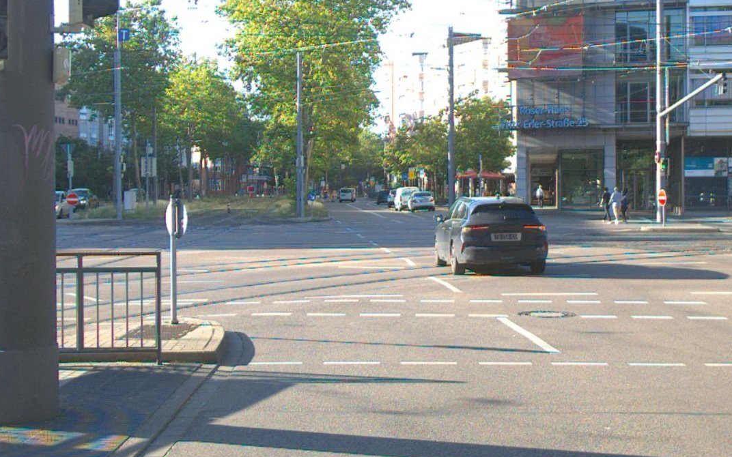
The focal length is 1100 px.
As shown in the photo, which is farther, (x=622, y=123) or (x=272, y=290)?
(x=622, y=123)

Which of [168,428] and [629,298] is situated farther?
[629,298]

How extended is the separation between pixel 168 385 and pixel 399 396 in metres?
1.89

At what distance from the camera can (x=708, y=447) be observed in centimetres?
680

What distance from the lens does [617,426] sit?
24.2 feet

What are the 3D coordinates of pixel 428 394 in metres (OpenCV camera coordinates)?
(0.48, 1.21, 8.47)

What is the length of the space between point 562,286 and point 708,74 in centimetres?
4511

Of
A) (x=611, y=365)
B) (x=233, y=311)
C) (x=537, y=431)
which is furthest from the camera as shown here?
(x=233, y=311)

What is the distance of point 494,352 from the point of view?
10.7 metres

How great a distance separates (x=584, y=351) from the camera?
36.1 ft

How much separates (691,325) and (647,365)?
10.5 feet

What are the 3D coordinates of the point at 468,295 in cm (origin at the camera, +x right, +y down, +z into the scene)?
(155, 96, 1674)

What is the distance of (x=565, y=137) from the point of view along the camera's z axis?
63.3 metres

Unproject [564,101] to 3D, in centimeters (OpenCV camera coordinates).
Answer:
(1146, -699, 6318)

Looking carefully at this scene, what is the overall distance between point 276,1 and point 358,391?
199ft

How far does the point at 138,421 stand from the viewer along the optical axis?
24.7 feet

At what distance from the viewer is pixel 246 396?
8561 millimetres

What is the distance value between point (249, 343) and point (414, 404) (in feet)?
12.0

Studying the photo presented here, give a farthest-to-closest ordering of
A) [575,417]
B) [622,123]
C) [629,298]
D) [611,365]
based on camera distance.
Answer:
[622,123] → [629,298] → [611,365] → [575,417]

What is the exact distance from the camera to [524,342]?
11475 mm

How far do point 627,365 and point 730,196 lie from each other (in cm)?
5477

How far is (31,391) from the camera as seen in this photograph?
744cm

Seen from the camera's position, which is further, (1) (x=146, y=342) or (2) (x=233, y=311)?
(2) (x=233, y=311)
